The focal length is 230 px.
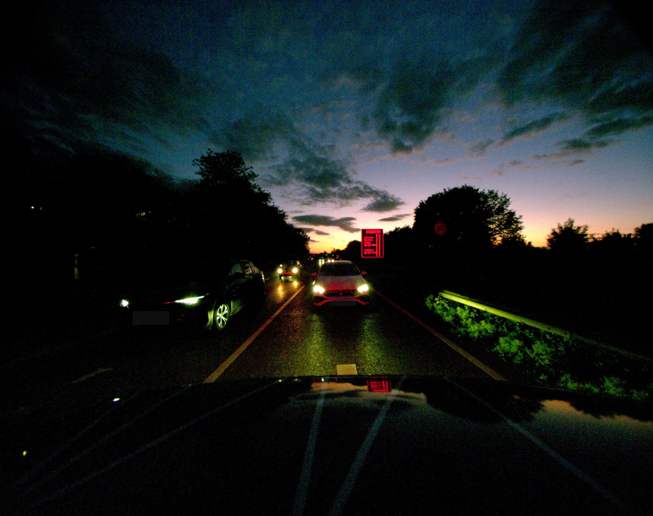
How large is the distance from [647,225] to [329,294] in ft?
307

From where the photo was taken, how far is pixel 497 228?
2680 cm

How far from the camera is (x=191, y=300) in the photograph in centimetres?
441

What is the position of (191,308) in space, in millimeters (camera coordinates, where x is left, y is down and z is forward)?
(2610, 919, 4385)

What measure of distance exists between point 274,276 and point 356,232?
10.3 metres

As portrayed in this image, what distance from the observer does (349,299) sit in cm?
659

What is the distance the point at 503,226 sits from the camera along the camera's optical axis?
90.9 ft

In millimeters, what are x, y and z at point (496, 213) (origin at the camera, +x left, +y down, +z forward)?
(-20346, -5622, 27630)

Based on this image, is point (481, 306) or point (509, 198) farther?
point (509, 198)

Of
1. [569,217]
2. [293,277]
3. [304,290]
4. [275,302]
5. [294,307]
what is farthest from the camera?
[569,217]

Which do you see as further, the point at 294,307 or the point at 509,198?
the point at 509,198

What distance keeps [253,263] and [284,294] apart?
92.4ft

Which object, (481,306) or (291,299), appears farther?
(291,299)

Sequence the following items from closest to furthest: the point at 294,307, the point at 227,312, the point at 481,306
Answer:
the point at 481,306, the point at 227,312, the point at 294,307

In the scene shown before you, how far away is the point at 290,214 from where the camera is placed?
61919 mm

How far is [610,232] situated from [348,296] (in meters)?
73.2

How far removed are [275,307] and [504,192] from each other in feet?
109

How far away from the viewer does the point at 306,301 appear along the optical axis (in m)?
9.10

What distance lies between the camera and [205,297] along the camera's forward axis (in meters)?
4.66

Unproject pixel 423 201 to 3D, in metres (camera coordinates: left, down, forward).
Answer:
(-15.91, -9.82, 37.95)

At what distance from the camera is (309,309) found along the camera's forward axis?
7.68 meters

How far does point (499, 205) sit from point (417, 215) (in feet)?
38.6

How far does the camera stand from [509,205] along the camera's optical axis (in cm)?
2919
